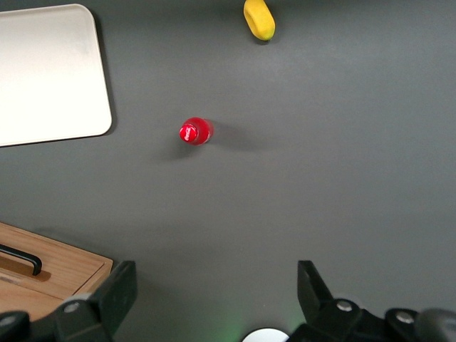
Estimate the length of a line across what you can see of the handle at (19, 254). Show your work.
Actual size ≈ 8.5 cm
Opposite edges: (7, 246), (41, 269)
Apparent size = √((41 - 7)² + (269 - 246)²) = 41 px
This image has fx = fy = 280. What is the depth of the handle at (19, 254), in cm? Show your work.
Depth = focal length × actual size / apparent size = 280 × 8.5 / 41 = 58.0 cm
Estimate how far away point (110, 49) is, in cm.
58.6
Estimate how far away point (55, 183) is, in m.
0.629
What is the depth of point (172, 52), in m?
0.585
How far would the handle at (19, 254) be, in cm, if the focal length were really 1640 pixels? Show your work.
Depth = focal length × actual size / apparent size = 1640 × 8.5 / 41 = 340.0 cm
